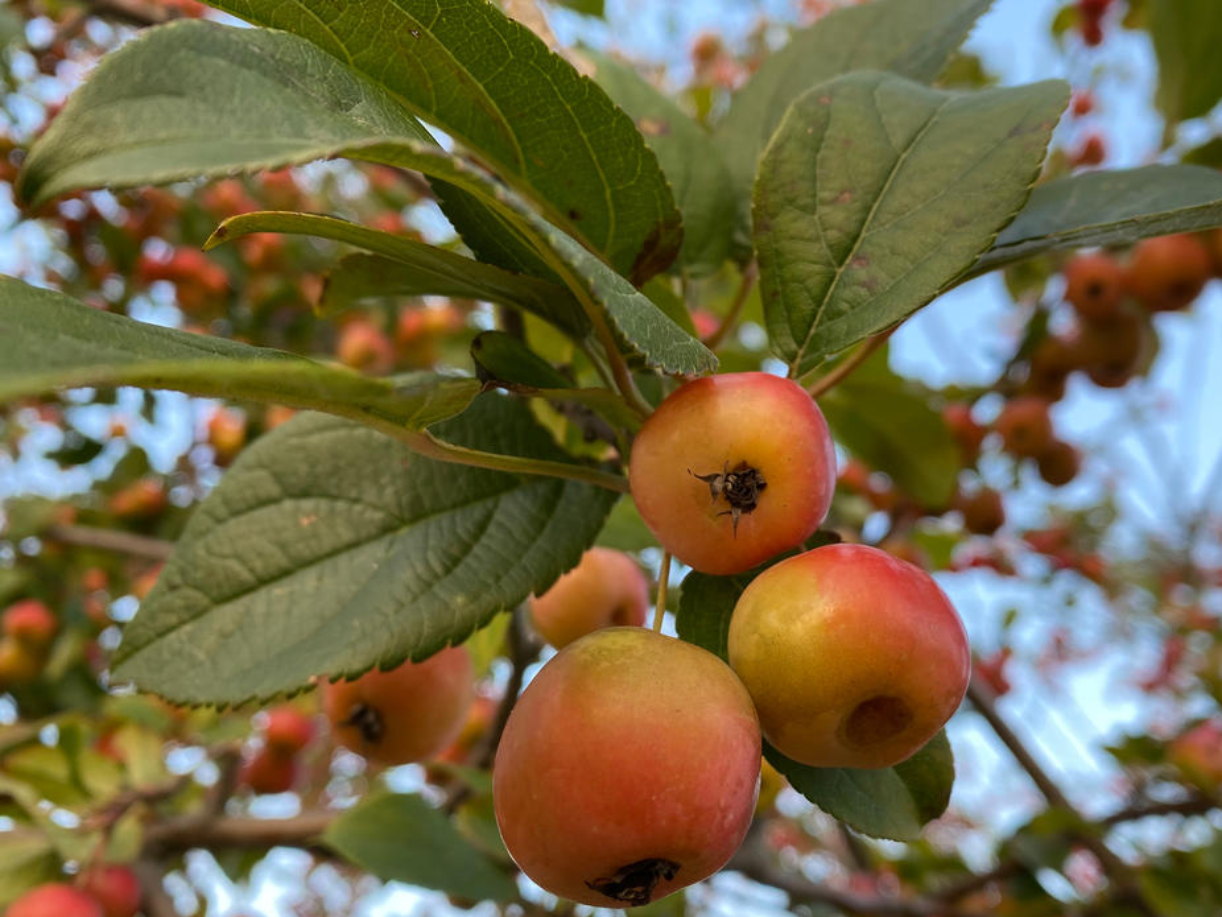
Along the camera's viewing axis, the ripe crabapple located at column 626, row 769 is 114 millimeters out.
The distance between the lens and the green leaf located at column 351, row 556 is 149 millimeters.
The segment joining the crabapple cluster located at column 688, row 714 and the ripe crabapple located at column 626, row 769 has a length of 7 millimeters.
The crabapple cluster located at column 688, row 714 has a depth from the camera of 116 millimeters.
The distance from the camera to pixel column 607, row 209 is 138 millimeters.
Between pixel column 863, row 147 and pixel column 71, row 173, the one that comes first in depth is pixel column 71, row 173.
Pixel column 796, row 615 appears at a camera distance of 120 millimeters.
